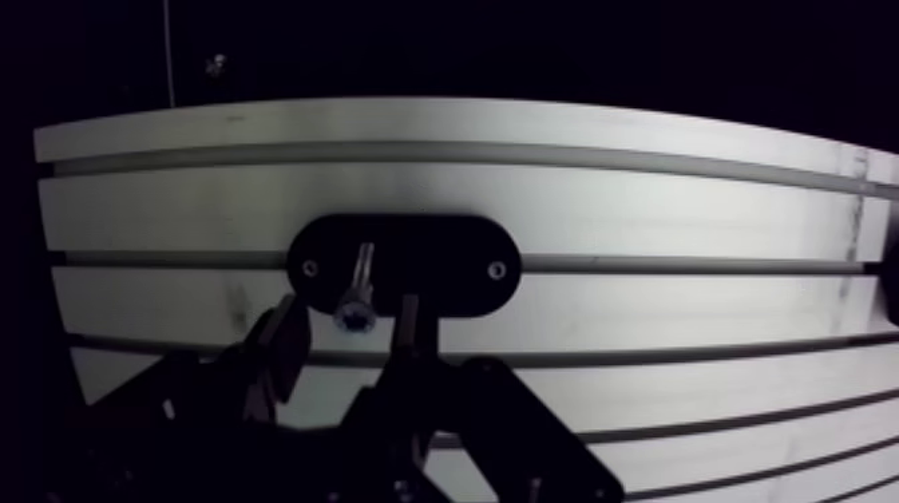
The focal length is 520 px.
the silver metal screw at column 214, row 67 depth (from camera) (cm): 20.6
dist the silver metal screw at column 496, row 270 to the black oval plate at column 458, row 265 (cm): 1.7
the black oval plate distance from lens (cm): 22.3
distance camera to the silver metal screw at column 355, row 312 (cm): 18.1
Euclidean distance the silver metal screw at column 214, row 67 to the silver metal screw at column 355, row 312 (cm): 13.3
